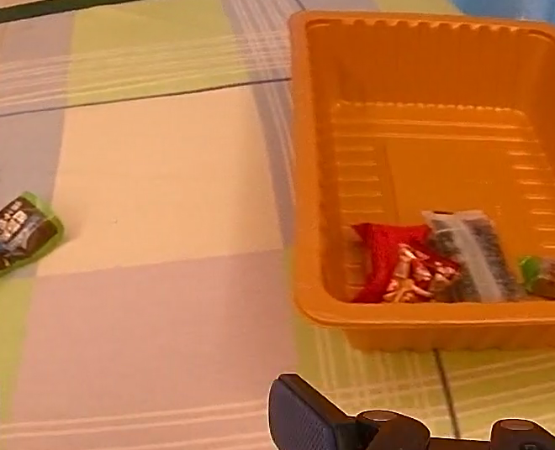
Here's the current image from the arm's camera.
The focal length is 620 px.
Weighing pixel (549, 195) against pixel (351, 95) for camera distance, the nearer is pixel (549, 195).
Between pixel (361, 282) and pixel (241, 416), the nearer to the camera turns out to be pixel (241, 416).
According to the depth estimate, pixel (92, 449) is 0.277 m from the camera.
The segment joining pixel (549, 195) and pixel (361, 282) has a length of 0.160 m.
